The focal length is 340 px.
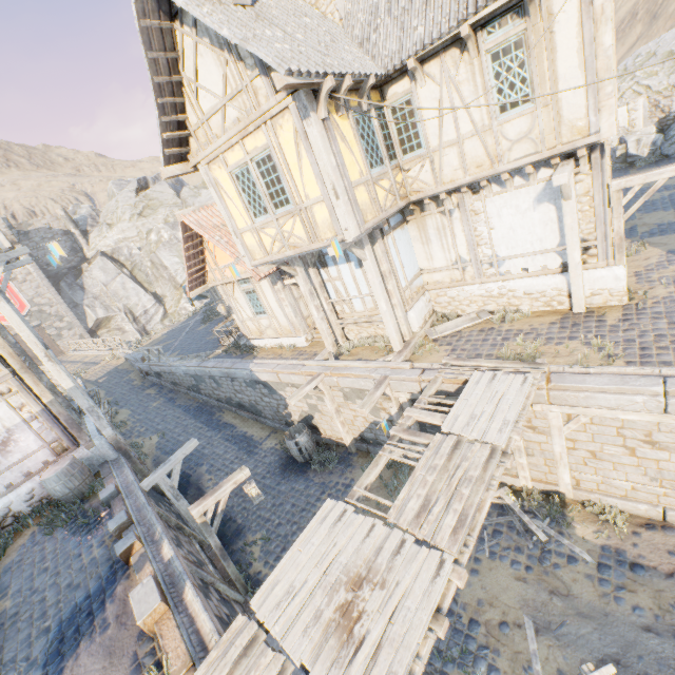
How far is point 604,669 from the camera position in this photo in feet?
14.2

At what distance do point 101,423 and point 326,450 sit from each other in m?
7.64

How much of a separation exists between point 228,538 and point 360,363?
23.4ft

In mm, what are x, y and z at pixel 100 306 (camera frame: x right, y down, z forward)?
(-28501, -3745, 40625)

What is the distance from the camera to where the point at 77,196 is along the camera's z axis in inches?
2680

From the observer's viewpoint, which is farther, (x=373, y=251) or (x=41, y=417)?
(x=41, y=417)

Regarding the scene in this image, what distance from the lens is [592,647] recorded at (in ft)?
19.3

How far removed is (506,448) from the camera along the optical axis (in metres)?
5.93

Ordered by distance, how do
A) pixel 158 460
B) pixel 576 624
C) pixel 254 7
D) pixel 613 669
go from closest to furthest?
pixel 613 669, pixel 576 624, pixel 254 7, pixel 158 460

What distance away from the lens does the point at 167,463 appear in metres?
9.70

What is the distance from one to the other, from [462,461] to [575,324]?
5.25 metres

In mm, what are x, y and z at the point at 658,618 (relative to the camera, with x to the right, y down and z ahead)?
(5598, 4899, 5883)

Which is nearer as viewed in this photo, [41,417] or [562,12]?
[562,12]

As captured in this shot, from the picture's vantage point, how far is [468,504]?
5156 mm

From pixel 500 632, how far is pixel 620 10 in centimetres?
9502

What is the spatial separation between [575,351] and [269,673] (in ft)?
26.6

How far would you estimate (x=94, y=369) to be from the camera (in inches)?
980

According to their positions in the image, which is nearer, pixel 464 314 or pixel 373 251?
pixel 373 251

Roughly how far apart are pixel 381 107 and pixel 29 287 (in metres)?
43.5

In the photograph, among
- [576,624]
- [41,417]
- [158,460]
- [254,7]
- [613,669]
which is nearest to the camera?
[613,669]

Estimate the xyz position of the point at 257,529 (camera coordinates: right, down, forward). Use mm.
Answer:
(-2544, 6149, 10781)

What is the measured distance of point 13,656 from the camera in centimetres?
614

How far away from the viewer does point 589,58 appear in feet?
20.9
